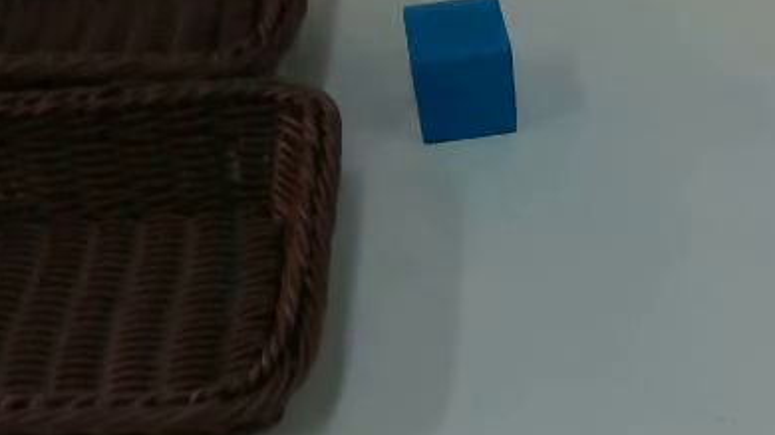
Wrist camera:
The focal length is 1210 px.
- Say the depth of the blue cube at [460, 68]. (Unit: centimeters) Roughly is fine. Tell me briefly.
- The distance from the camera to the blue cube at [460, 68] is 58 cm.
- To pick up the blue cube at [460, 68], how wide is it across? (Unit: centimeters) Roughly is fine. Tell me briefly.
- Side to side, the width of the blue cube at [460, 68] is about 5 cm.
